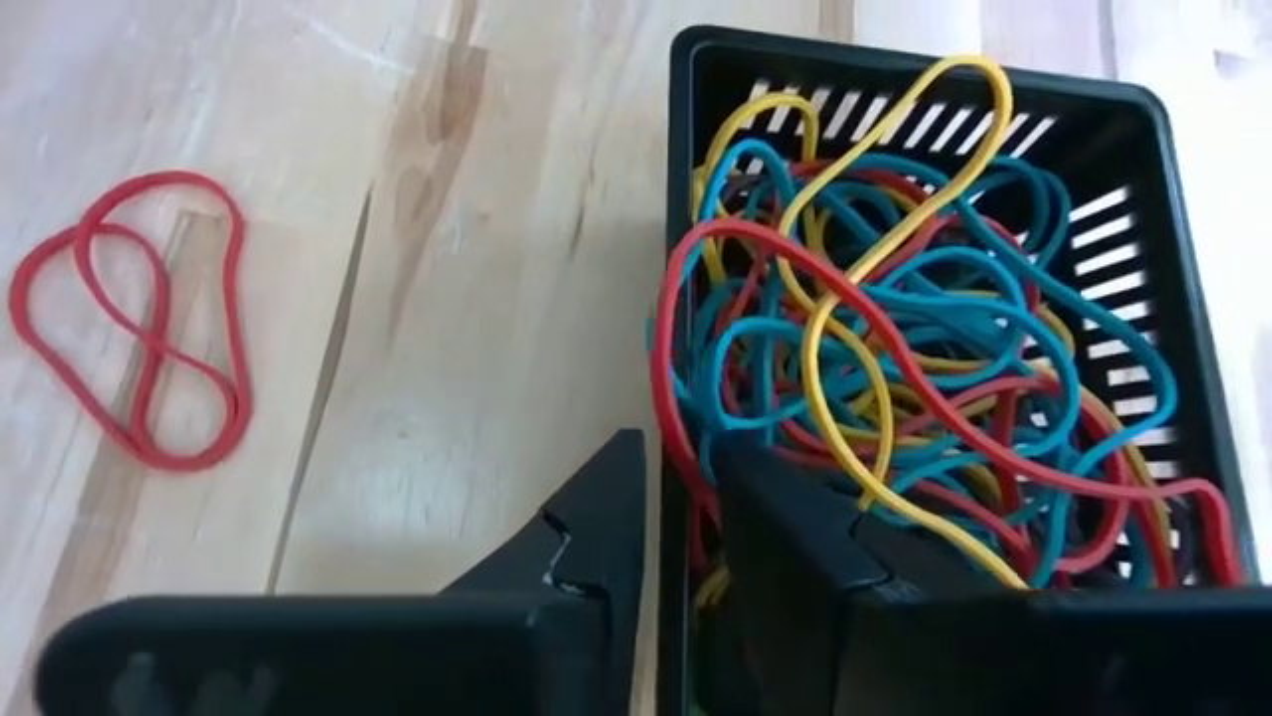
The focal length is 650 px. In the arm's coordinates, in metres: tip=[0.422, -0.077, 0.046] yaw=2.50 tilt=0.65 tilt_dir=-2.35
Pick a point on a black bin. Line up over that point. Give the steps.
Black bin: at (1088, 130)
Going straight down, the gripper lands at: (696, 465)
Offset right in the image ~ 0.095 m
Offset up in the image ~ 0.078 m
Image right, in the arm's axes = (cos(yaw), sin(yaw)) = (cos(2.50), sin(2.50)) = (-0.801, 0.598)
Image up, in the arm's axes = (-sin(yaw), cos(yaw)) = (-0.598, -0.801)
Move = offset right * image right + offset up * image up = 0.095 * (-0.801, 0.598) + 0.078 * (-0.598, -0.801) = (-0.123, -0.006) m
New position = tip + move = (0.422, -0.077) + (-0.123, -0.006) = (0.299, -0.083) m
Length of the move = sqrt((-0.123)**2 + (-0.006)**2) = 0.123 m
Lined up to begin with (within 0.02 m)? 0.123 >= 0.02, so no
